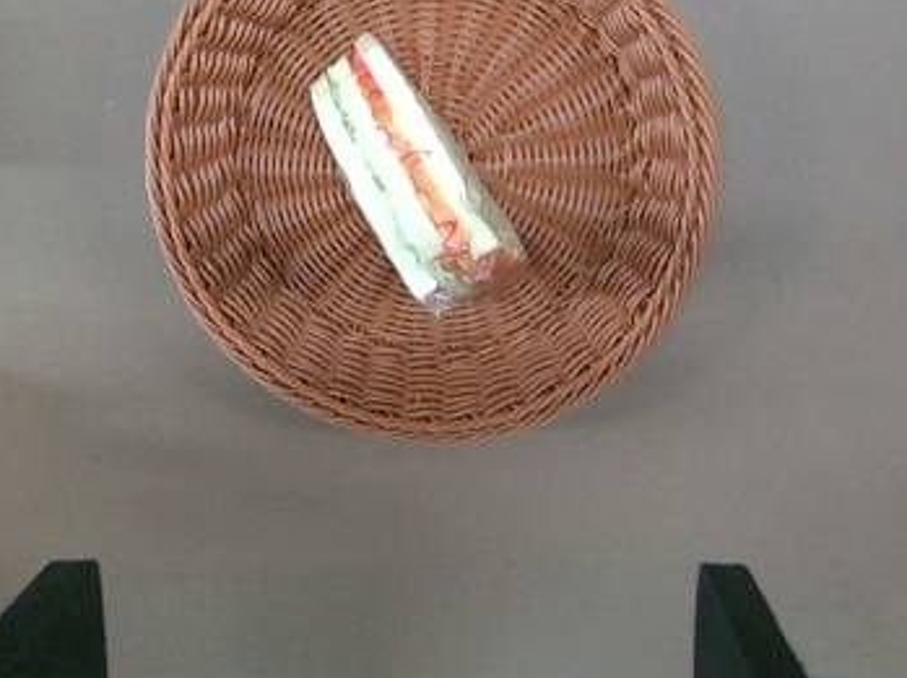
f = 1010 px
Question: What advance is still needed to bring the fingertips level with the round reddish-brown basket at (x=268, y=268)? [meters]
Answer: About 0.408 meters along the axis.

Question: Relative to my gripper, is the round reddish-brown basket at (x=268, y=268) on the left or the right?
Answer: Looks like left.

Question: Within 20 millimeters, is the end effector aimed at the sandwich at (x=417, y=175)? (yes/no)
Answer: no

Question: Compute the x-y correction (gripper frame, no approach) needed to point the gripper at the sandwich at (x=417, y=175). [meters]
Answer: Move the gripper 0.017 meters left and 0.037 meters up.

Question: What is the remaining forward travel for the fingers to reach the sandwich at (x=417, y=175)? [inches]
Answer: Around 12.7 inches forward.

